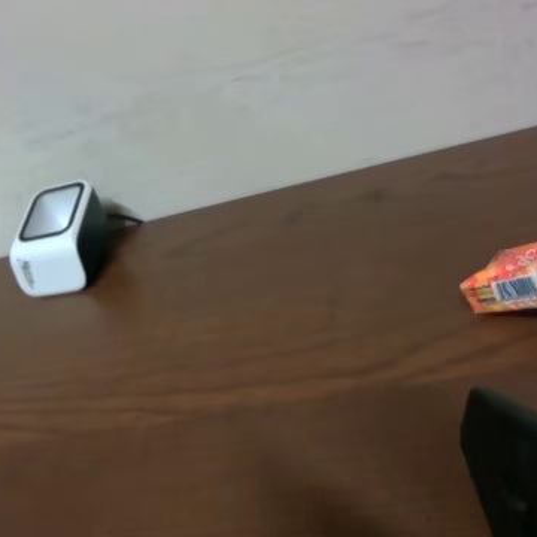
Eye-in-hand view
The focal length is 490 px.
To spot the white barcode scanner near the beginning of an edge-to-edge sweep of the photo, should the sweep begin at the left or right edge?

left

In a selfie-style mirrored version of this photo, is the white barcode scanner on the right side?

yes

